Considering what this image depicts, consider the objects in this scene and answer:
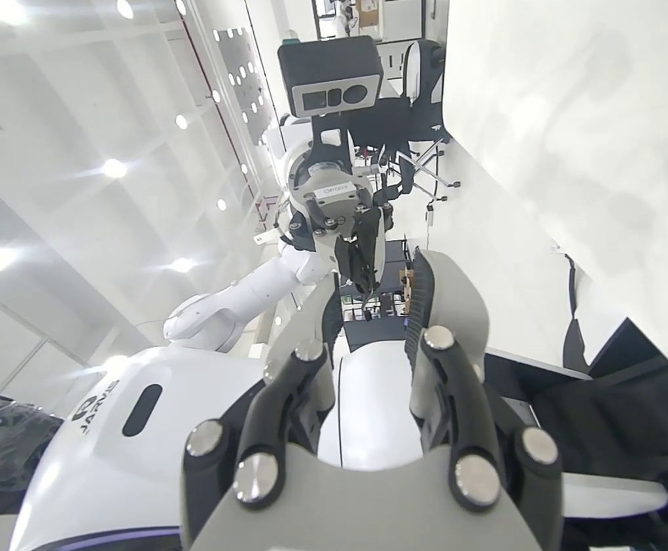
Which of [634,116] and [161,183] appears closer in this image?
[634,116]

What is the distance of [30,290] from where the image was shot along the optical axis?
4021 mm

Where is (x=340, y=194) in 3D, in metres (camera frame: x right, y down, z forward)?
(0.008, -0.068, 0.244)

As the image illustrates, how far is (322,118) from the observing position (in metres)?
0.262

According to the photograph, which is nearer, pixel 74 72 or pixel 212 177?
pixel 74 72

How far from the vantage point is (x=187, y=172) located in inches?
225.14

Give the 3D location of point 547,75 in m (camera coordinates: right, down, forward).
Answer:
(0.212, -0.199, 0.261)

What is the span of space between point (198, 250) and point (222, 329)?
18.723 ft

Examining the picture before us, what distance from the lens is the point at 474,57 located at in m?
0.419

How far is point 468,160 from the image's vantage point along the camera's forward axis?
2.197 m

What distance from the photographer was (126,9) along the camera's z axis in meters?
4.874

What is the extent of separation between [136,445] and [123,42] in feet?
21.211

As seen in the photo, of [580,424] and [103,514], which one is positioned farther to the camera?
[580,424]

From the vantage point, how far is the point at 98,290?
4.340 metres

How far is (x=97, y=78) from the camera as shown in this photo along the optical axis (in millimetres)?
4484

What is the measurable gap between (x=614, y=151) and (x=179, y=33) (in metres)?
7.777

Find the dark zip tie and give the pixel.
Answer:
[369,283]

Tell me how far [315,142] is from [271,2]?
7.169 metres
